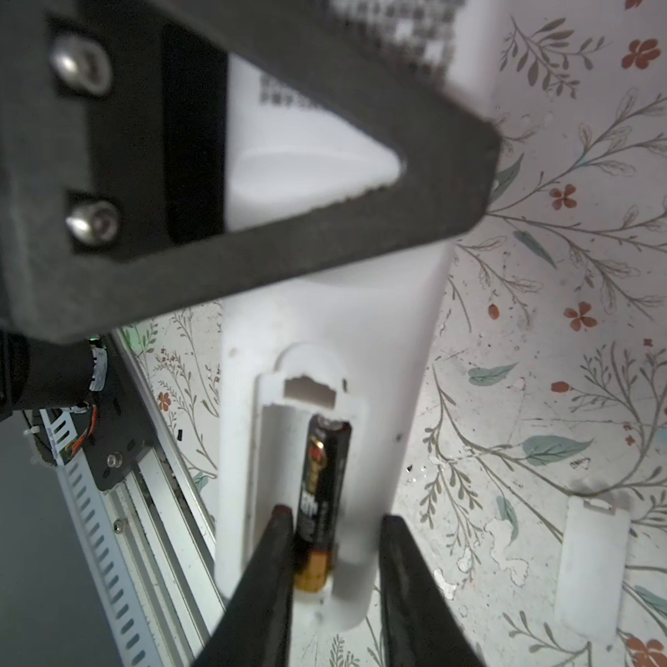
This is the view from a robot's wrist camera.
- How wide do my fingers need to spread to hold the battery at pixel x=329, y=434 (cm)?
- It measures about 1.0 centimeters.
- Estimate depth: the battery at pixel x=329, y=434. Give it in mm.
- Close to 88 millimeters.
